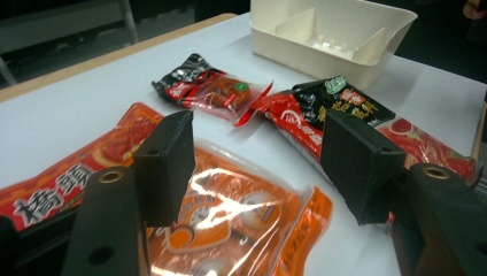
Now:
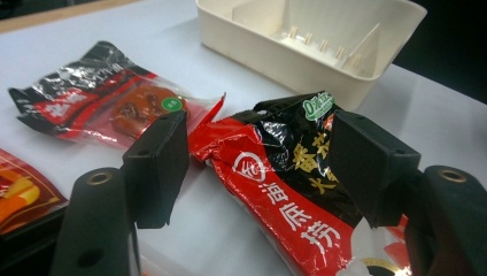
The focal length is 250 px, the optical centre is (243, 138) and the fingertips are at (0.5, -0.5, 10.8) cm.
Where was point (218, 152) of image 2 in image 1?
[272, 108]
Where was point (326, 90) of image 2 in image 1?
[342, 74]
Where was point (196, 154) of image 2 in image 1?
[260, 109]
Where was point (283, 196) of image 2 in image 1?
[311, 131]
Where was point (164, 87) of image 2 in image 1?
[234, 78]
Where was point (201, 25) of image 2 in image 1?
[253, 39]
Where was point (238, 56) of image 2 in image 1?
[279, 59]
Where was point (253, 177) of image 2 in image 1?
[293, 123]
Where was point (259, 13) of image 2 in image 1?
[294, 28]
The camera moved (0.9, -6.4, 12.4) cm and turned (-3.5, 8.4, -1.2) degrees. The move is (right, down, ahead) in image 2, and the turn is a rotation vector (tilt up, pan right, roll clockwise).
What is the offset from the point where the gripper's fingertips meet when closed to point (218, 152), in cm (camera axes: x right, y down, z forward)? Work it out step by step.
In image 1: (272, 108)
Lens distortion: small
With the camera's turn undone = (272, 108) rotated by (3.5, -8.4, 1.2) degrees = (236, 93)
Shift in y = 93 − 152 = -59 px
Pixels from centre = 93 − 138 = -45 px
Depth = (focal length × move down − pixels from centre × move ahead) ÷ shift = (250 × (-6.4) − (-45) × 12.4) ÷ (-59) = (-1600 − (-558)) ÷ (-59) = -1042 ÷ (-59) = 17.7 cm
Right of the camera = (x − centre x) × depth ÷ focal length = (218 − 243) × 17.7 ÷ 250 = -1.8 cm
Down from the camera = (y − centre y) × depth ÷ focal length = (152 − 138) × 17.7 ÷ 250 = 1.0 cm
From the fingertips = (right, down, depth) − fingertips = (-1.8, 1.0, 17.7) − (0.5, -0.5, 10.8) = (-2.3, 1.5, 6.9) cm
Would the fingertips close on that exact spot? no
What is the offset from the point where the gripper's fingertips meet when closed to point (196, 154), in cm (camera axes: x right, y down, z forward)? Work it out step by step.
In image 1: (260, 109)
Lens distortion: small
With the camera's turn undone = (260, 109) rotated by (3.5, -8.4, 1.2) degrees = (224, 93)
Shift in y = 93 − 154 = -61 px
Pixels from centre = 93 − 138 = -45 px
Depth = (focal length × move down − pixels from centre × move ahead) ÷ shift = (250 × (-6.4) − (-45) × 12.4) ÷ (-61) = (-1600 − (-558)) ÷ (-61) = -1042 ÷ (-61) = 17.1 cm
Right of the camera = (x − centre x) × depth ÷ focal length = (196 − 243) × 17.1 ÷ 250 = -3.2 cm
Down from the camera = (y − centre y) × depth ÷ focal length = (154 − 138) × 17.1 ÷ 250 = 1.1 cm
From the fingertips = (right, down, depth) − fingertips = (-3.2, 1.1, 17.1) − (0.5, -0.5, 10.8) = (-3.7, 1.6, 6.3) cm
Would the fingertips close on that exact spot? no
